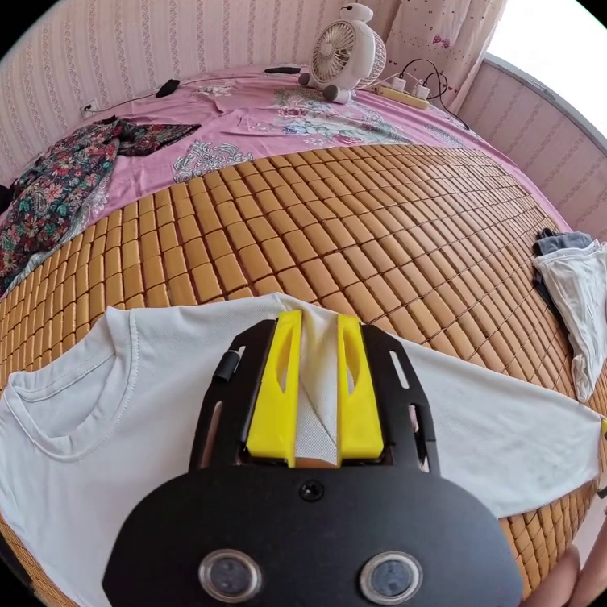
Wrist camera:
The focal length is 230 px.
> What's the range from the camera to the spot at column 483, row 358? Roughly is fine. Reply in plain English.
The depth is 205 mm.
> Checking: how far is the spot at column 278, row 142 from the spot at column 336, row 114? Roughly is fine. Reply in plain English.
Around 251 mm, point to point.
> The spot at column 489, row 446: more than 400 mm from the lens or not? Write 1 for yes and 0 for no.
0
> What's the depth to the spot at column 516, row 295? Roughly is fine. Reply in plain English.
About 251 mm.
